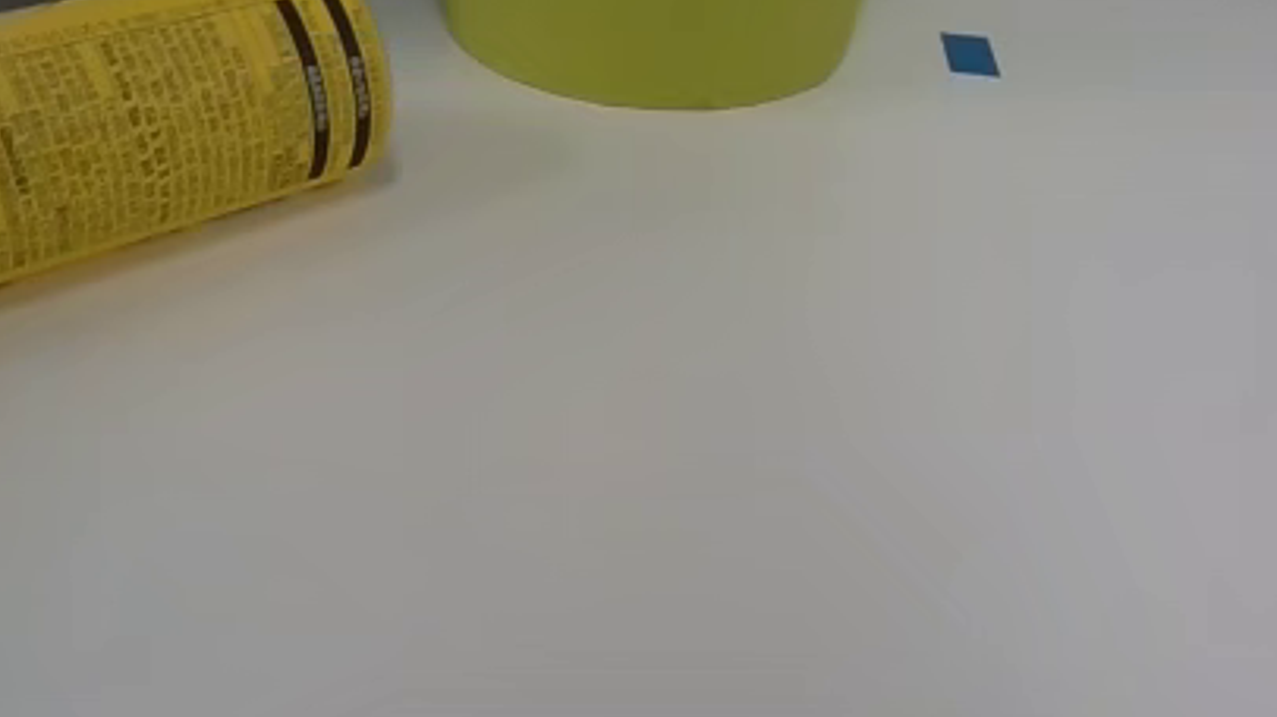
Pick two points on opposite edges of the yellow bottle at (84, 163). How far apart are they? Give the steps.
True size ≈ 6.4 cm
Edges: (53, 5), (104, 258)
Size in the image = √((104 - 53)² + (258 - 5)²) = 258 px
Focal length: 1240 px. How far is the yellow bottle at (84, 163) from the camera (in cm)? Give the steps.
Depth = focal length × true size / size in the image = 1240 × 6.4 / 258 = 30.8 cm
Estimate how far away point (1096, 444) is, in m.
0.299
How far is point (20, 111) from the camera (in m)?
0.291
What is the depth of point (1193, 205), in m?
0.393
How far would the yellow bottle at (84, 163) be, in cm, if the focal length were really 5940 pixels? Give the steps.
Depth = focal length × true size / size in the image = 5940 × 6.4 / 258 = 147.3 cm
